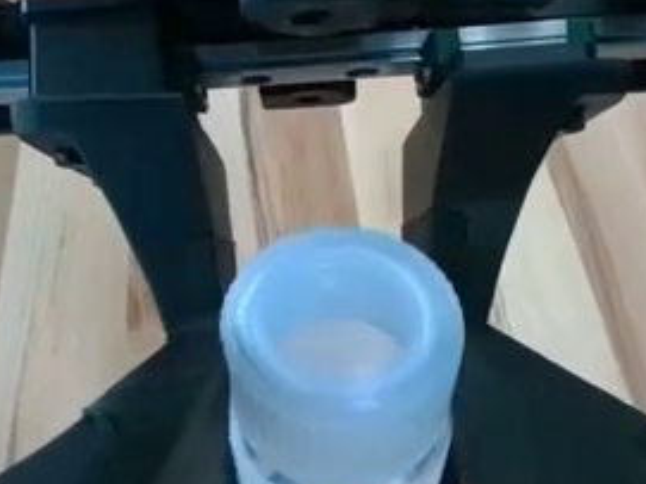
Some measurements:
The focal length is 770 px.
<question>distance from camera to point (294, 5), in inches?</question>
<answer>About 5.1 in.</answer>
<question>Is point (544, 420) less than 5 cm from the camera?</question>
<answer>No</answer>
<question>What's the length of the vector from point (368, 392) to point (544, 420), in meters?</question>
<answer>My estimate is 0.024 m.</answer>
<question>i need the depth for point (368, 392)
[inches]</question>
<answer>Roughly 3.7 in.</answer>
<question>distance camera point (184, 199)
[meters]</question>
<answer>Maybe 0.147 m.</answer>
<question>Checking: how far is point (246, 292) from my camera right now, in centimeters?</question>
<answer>The camera is 10.2 cm from point (246, 292).</answer>
